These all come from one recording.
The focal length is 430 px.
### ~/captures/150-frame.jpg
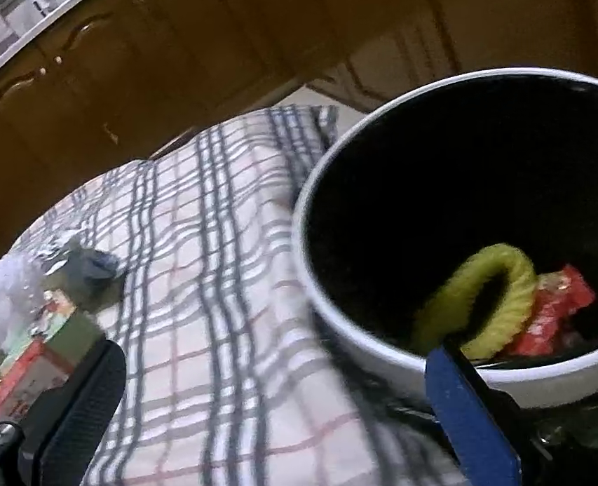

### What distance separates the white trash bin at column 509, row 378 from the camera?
It's roughly 4.6 in from the lens.

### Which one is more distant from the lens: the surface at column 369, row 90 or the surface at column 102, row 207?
The surface at column 369, row 90 sits farther back.

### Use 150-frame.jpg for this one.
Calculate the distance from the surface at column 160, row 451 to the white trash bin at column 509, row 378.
My estimate is 6.3 in.

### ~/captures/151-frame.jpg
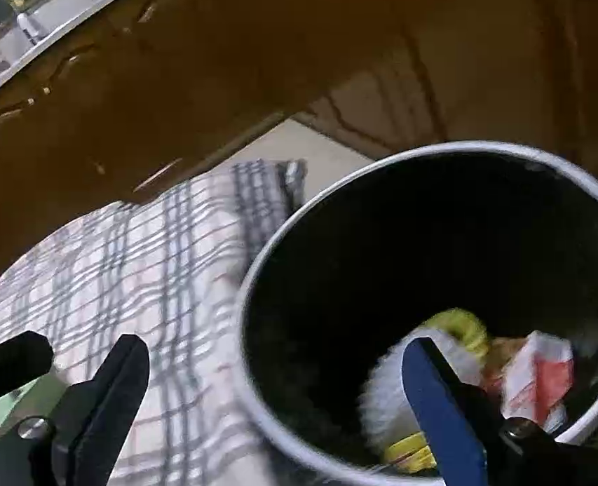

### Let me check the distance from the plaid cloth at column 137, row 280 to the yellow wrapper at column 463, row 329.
That's roughly 10.4 in.

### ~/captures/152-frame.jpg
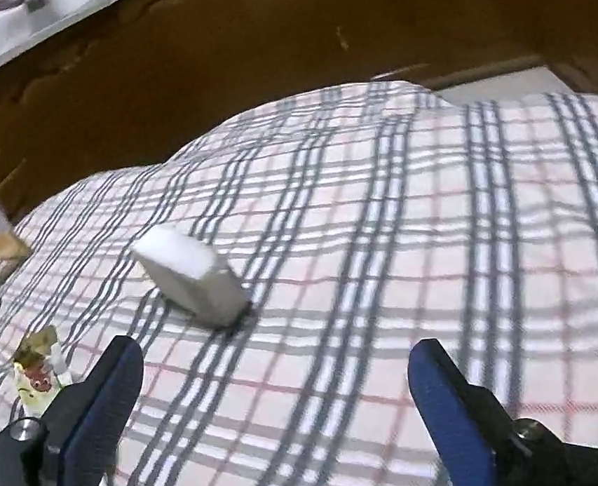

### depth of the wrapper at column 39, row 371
It's 9.6 in away.

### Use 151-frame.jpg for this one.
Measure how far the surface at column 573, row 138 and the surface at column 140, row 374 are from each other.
Around 21.5 in.

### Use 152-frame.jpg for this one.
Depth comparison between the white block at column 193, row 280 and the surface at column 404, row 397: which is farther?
The white block at column 193, row 280 is further.

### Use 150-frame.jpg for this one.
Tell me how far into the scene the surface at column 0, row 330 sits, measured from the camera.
Depth: 11.4 in.

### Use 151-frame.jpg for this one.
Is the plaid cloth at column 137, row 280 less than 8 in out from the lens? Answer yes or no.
no

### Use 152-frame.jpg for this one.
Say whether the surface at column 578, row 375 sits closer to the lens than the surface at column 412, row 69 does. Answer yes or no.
yes

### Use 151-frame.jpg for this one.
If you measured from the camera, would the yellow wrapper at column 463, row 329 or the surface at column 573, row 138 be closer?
The yellow wrapper at column 463, row 329 is the nearer one.

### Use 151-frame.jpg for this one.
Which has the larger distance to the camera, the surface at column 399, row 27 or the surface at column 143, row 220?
The surface at column 399, row 27 lies farther out.

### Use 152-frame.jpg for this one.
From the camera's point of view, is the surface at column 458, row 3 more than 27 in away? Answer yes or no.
yes

